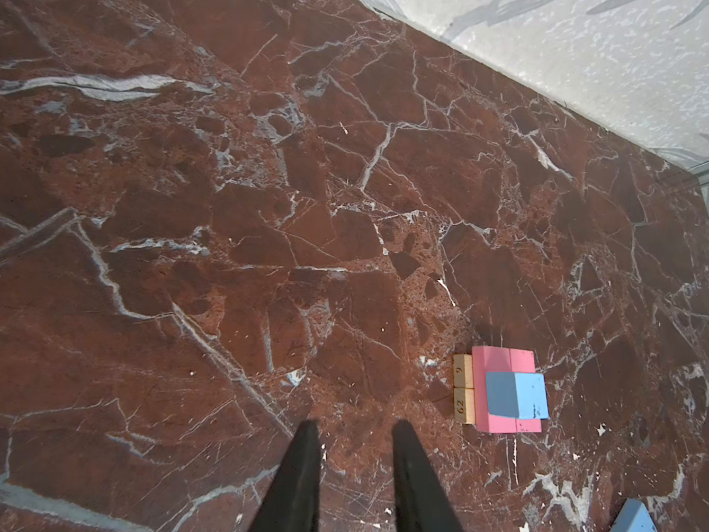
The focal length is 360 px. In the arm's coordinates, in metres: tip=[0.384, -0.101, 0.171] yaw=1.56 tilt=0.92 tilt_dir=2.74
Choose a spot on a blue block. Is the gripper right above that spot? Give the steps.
Blue block: at (517, 391)
Where the gripper would land: (245, 412)
Error right in the picture ≈ 0.176 m
Error up in the picture ≈ 0.010 m
Picture right, in the arm's axes = (cos(yaw), sin(yaw)) = (cos(1.56), sin(1.56)) = (0.011, 1.000)
Picture up, in the arm's axes = (-sin(yaw), cos(yaw)) = (-1.000, 0.011)
Move = error right * picture right + error up * picture up = 0.176 * (0.011, 1.000) + 0.010 * (-1.000, 0.011) = (-0.008, 0.176) m
Goal = tip + move = (0.384, -0.101) + (-0.008, 0.176) = (0.376, 0.075) m
Distance to move = sqrt((-0.008)^2 + 0.176^2) = 0.176 m
Lined up (within 0.02 m)? 0.176 >= 0.02, so no
